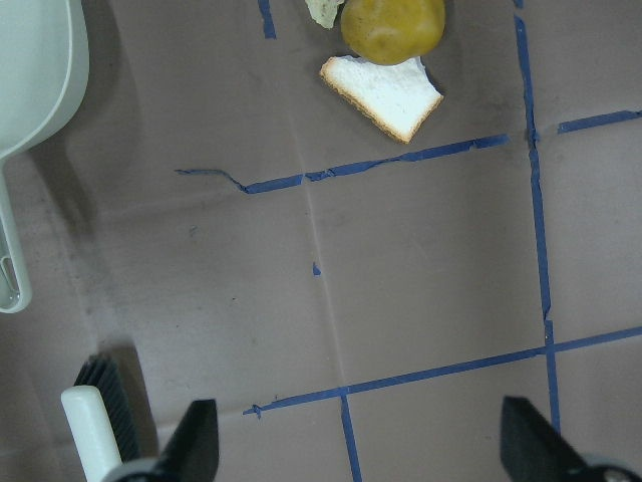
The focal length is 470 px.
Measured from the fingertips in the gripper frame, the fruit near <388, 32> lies 4.3 cm to the right, 20.6 cm up and 25.9 cm forward.
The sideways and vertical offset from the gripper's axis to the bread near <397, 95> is 5.8 cm to the right and 16.3 cm up.
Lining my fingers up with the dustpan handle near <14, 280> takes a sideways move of 28.3 cm to the left.
